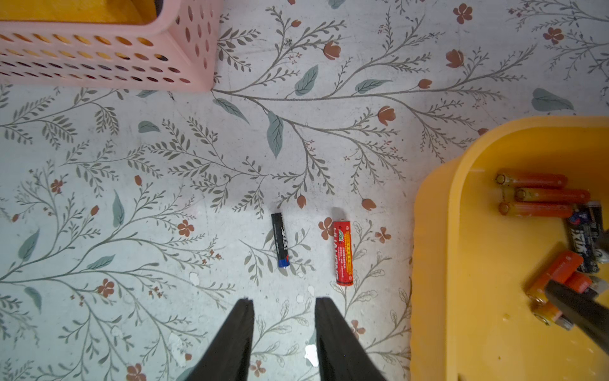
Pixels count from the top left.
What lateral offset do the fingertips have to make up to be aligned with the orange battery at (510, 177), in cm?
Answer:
right: 17.6 centimeters
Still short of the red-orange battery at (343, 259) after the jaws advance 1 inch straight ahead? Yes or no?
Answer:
yes
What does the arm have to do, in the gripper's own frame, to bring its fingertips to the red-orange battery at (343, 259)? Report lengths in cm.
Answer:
right: 4.2 centimeters, down: 3.6 centimeters and forward: 6.5 centimeters
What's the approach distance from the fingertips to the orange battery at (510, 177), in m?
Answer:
0.092 meters
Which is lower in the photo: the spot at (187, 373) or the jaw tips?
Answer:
the spot at (187, 373)
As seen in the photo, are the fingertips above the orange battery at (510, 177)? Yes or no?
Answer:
no
